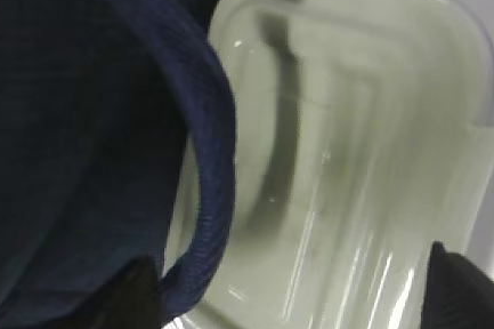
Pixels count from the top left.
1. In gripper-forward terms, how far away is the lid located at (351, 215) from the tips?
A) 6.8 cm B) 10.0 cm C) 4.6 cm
C
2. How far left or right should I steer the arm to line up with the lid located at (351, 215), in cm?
right: 1.9 cm
